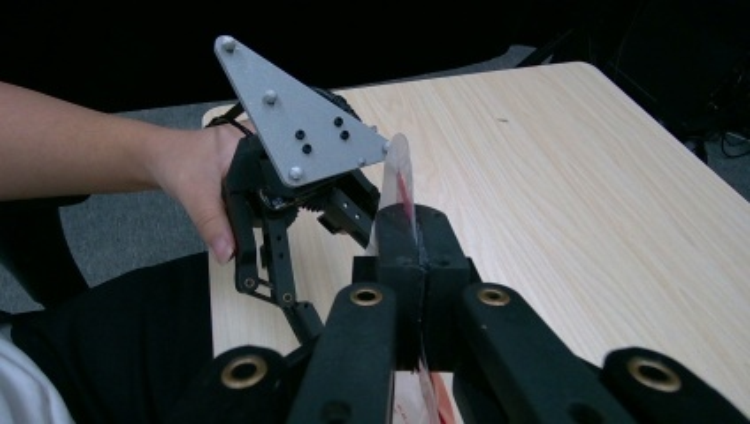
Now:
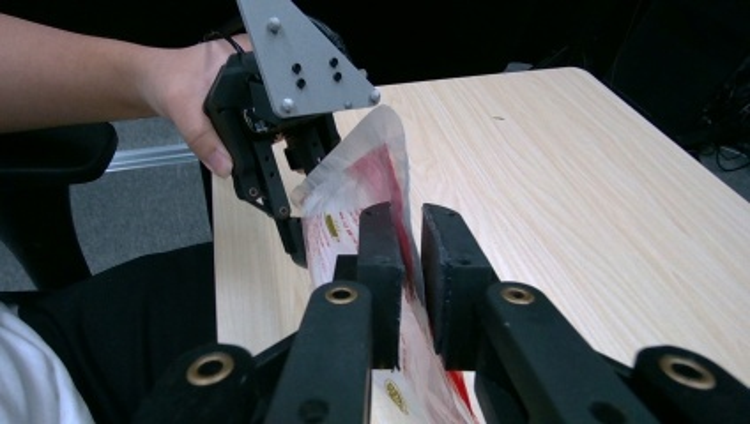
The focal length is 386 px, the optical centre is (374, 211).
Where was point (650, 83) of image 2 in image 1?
[656, 68]
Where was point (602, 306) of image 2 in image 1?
[606, 326]
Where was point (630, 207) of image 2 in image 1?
[637, 218]
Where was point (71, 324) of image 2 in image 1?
[66, 345]
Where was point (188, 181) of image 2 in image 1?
hidden
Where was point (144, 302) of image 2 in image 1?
[140, 321]
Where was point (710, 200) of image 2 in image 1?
[719, 209]
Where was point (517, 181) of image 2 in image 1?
[521, 190]
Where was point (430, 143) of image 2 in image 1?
[431, 149]
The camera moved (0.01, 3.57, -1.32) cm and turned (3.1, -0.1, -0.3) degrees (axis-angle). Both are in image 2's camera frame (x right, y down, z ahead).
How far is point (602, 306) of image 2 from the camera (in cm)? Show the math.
In image 1: (606, 326)
Lens distortion: small
Without the rotation = (606, 326) rotated by (-3.1, 0.1, 0.3) degrees = (610, 351)
Disparity in y = 351 − 306 = 45 px
Pixels from centre = 351 − 211 = 140 px
Depth = (focal length × move down − pixels from centre × move ahead) ÷ disparity = (386 × 3.57 − 140 × (-1.32)) ÷ 45 = (1378.02 − (-184.8)) ÷ 45 = 1562.82 ÷ 45 = 34.7 cm
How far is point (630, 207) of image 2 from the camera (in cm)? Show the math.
In image 1: (637, 218)
Lens distortion: small
Without the rotation = (637, 218) rotated by (-3.1, 0.1, 0.3) degrees = (639, 240)
Disparity in y = 240 − 207 = 33 px
Pixels from centre = 240 − 211 = 29 px
Depth = (focal length × move down − pixels from centre × move ahead) ÷ disparity = (386 × 3.57 − 29 × (-1.32)) ÷ 33 = (1378.02 − (-38.28)) ÷ 33 = 1416.3 ÷ 33 = 42.9 cm
